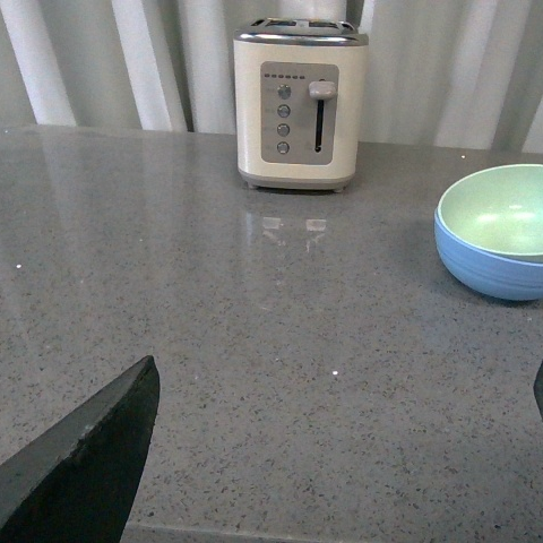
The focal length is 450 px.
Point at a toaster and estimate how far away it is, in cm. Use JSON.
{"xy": [299, 67], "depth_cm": 49.7}
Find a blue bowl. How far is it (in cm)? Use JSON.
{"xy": [490, 274], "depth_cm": 36.4}
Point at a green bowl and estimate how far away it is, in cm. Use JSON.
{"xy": [523, 212], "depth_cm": 43.9}
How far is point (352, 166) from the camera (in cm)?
57.4
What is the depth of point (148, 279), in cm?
40.3
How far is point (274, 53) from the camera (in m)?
0.491
